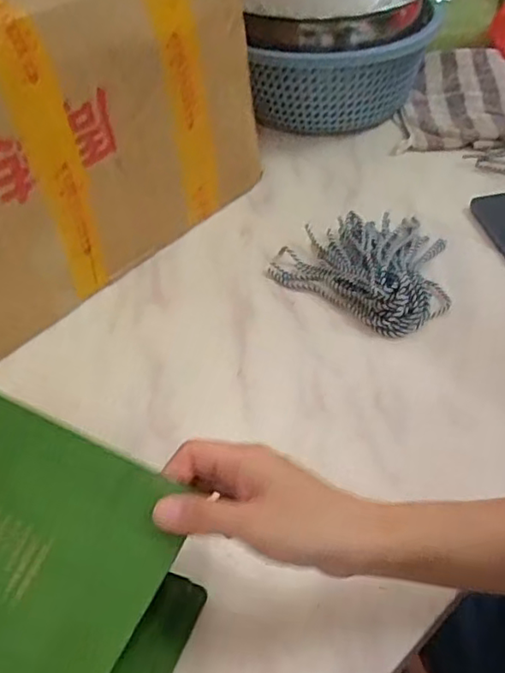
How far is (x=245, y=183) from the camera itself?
0.768m

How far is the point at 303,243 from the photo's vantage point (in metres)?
0.688

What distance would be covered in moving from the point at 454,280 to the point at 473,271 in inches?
1.11

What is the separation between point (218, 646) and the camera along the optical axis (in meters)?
0.374

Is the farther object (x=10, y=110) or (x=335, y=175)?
(x=335, y=175)

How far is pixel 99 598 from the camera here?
320 millimetres

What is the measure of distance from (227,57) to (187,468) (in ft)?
1.591

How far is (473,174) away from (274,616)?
608mm

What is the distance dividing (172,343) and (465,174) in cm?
44.0

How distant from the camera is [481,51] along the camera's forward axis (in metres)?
0.934

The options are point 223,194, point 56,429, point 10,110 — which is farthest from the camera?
point 223,194

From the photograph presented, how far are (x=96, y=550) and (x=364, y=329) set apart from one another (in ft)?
1.084

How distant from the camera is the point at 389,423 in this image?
1.591 feet

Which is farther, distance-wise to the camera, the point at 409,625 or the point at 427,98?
the point at 427,98

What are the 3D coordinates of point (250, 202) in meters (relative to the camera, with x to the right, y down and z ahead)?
(0.002, -0.154, 0.756)

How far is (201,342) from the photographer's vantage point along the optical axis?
1.941 feet

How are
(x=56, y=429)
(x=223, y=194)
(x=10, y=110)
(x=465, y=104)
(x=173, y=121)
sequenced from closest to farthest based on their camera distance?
(x=56, y=429) → (x=10, y=110) → (x=173, y=121) → (x=223, y=194) → (x=465, y=104)

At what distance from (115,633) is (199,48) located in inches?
21.10

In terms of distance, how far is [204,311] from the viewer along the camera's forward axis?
623mm

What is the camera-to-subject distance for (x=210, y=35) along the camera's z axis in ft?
2.125

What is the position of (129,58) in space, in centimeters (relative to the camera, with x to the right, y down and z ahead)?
(-10.1, -23.5, 58.8)

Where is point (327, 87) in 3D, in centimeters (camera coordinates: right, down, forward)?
(9.7, -30.3, 79.9)

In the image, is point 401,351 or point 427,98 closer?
point 401,351
